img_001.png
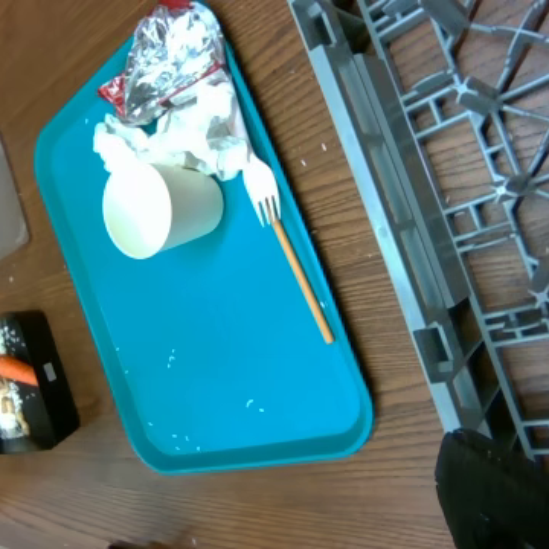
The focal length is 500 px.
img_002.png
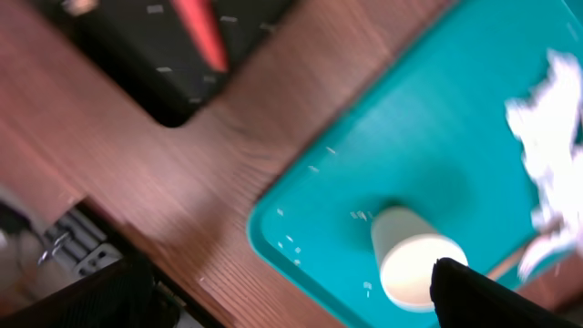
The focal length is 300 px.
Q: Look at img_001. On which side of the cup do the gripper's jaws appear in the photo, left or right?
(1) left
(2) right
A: (2)
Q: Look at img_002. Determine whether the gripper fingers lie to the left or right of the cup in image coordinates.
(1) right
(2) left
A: (2)
